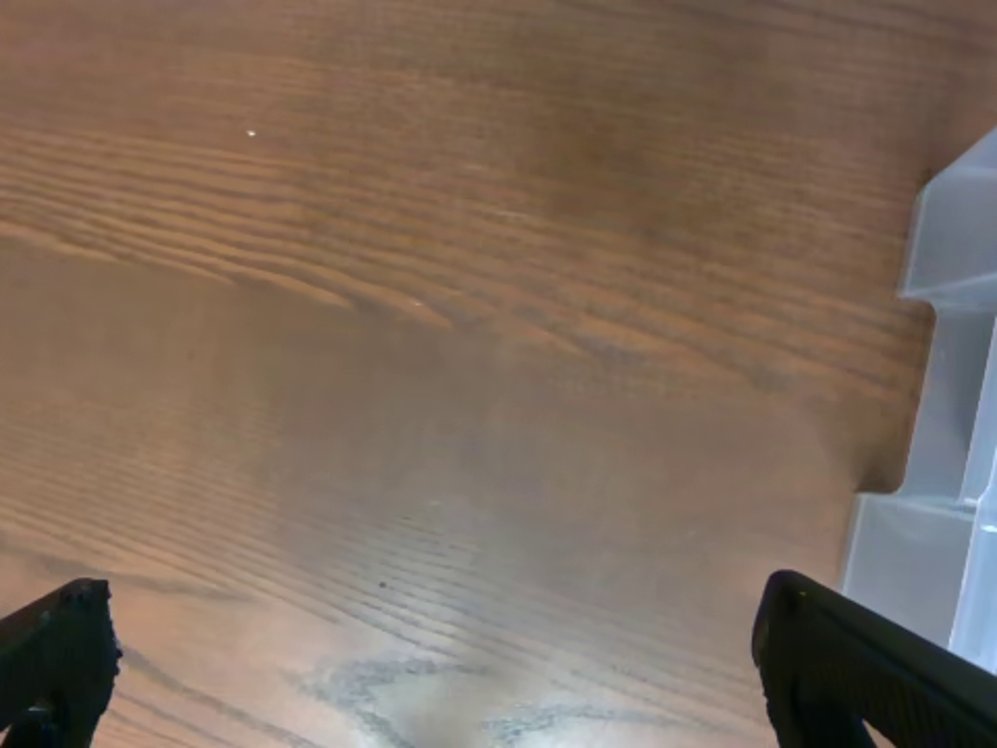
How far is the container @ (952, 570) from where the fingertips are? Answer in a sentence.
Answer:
The straight-line distance between the gripper tips and the container @ (952, 570) is 23.9 centimeters.
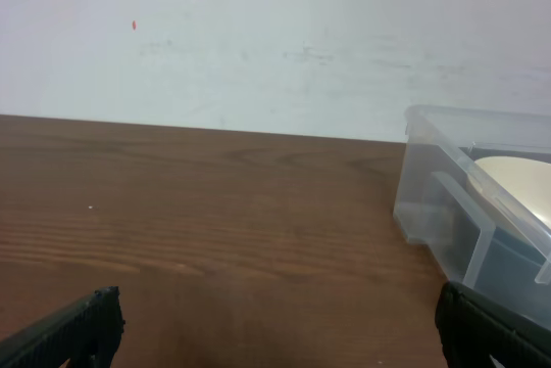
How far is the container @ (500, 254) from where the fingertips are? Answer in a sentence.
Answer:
The straight-line distance between the gripper tips and the container @ (500, 254) is 21.9 centimeters.
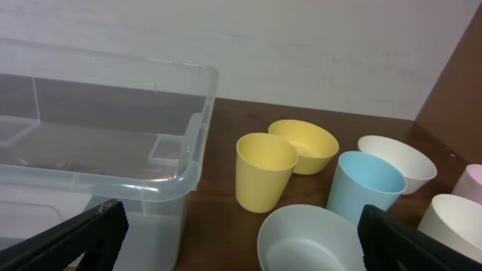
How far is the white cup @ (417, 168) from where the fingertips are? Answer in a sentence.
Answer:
The straight-line distance between the gripper tips and the white cup @ (417, 168) is 41.5 centimeters.
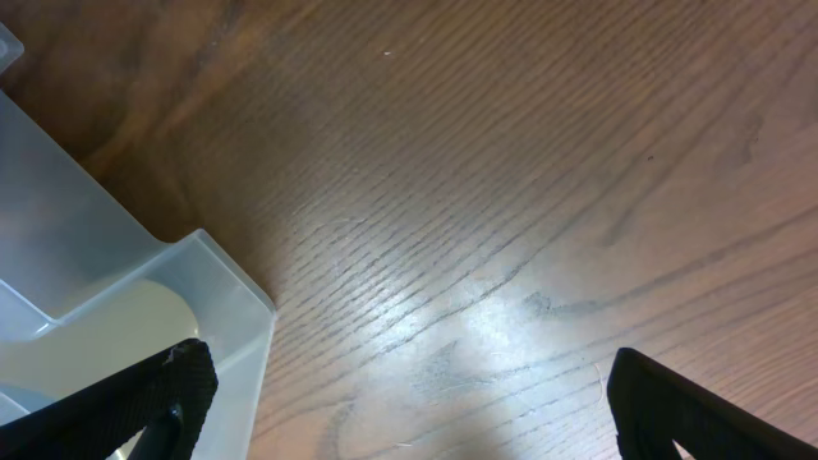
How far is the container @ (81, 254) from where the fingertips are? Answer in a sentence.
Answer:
The straight-line distance between the gripper tips and the container @ (81, 254) is 20.2 centimeters.
